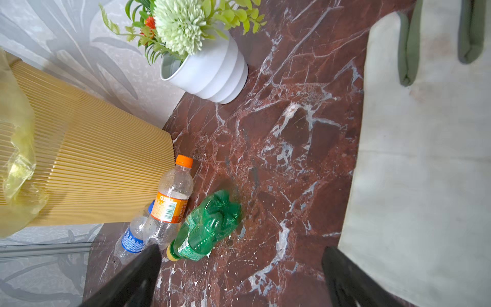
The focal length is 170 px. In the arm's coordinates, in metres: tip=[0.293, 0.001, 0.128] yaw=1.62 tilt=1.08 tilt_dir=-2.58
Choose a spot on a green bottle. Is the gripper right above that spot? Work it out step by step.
Green bottle: at (213, 220)
Going straight down, the gripper lands at: (317, 244)
Error right in the picture: about -0.103 m
Error up in the picture: about 0.025 m
Picture right, in the arm's axes = (cos(yaw), sin(yaw)) = (cos(1.62), sin(1.62)) = (-0.049, 0.999)
Picture up, in the arm's axes = (-sin(yaw), cos(yaw)) = (-0.999, -0.049)
Move = error right * picture right + error up * picture up = -0.103 * (-0.049, 0.999) + 0.025 * (-0.999, -0.049) = (-0.020, -0.104) m
Goal = tip + move = (0.293, 0.001) + (-0.020, -0.104) = (0.273, -0.103) m
Distance to move = sqrt((-0.020)^2 + (-0.104)^2) = 0.106 m
Lined up (within 0.02 m)? 0.106 >= 0.02, so no
